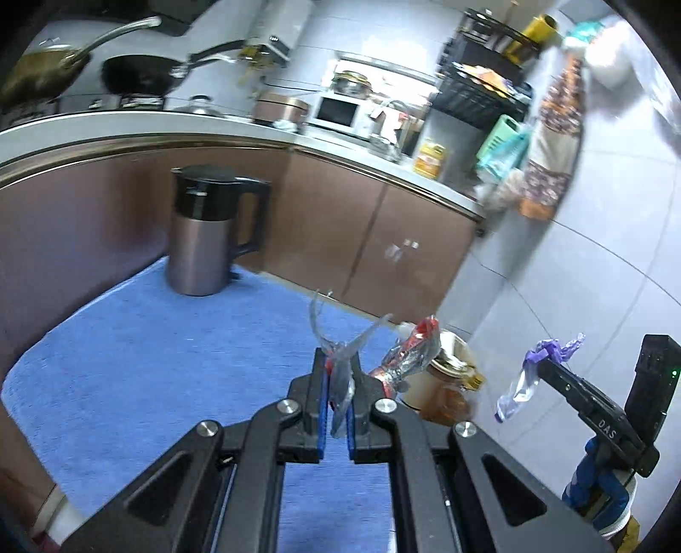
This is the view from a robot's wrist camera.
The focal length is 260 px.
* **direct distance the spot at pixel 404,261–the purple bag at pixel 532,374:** 100.3 centimetres
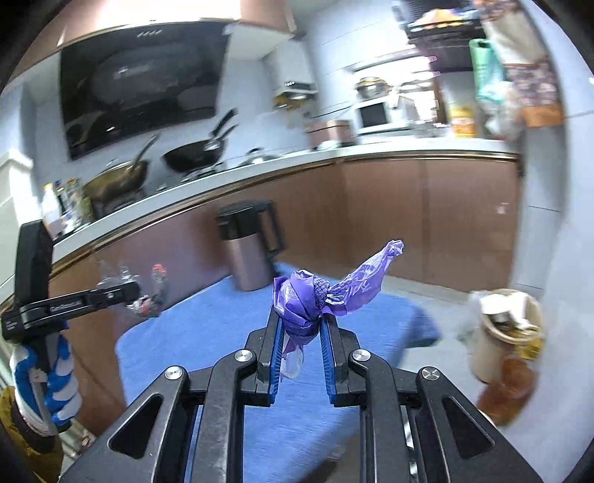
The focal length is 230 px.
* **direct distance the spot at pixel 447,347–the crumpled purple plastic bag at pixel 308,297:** 97.6 centimetres
